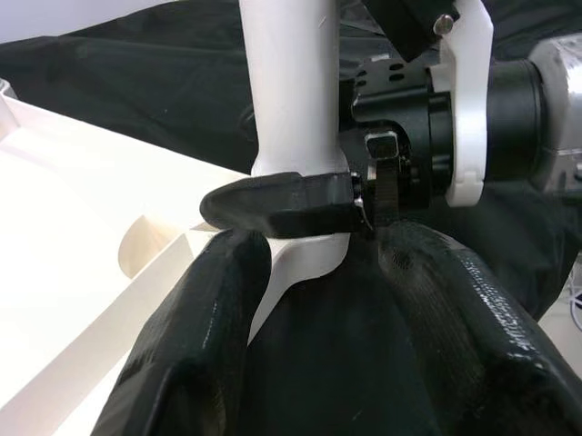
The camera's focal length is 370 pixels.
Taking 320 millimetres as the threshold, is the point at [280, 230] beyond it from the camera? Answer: no
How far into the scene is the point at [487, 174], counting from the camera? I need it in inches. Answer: 5.4
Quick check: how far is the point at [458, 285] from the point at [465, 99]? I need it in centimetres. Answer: 8.1
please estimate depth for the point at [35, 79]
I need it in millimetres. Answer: 411
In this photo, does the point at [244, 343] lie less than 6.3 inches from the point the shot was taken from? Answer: yes
